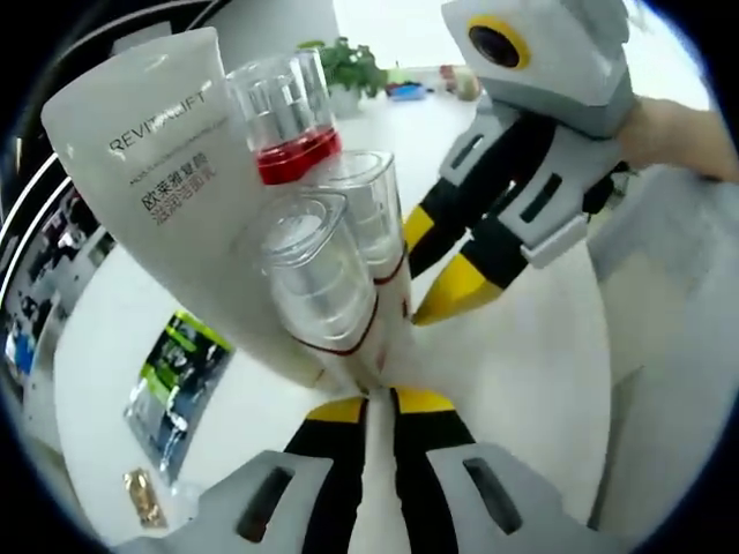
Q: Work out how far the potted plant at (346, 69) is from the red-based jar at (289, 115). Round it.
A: About 80 centimetres
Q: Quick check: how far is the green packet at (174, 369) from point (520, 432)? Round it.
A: About 28 centimetres
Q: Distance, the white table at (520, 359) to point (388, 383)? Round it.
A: About 9 centimetres
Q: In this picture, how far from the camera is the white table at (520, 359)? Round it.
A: About 14 centimetres
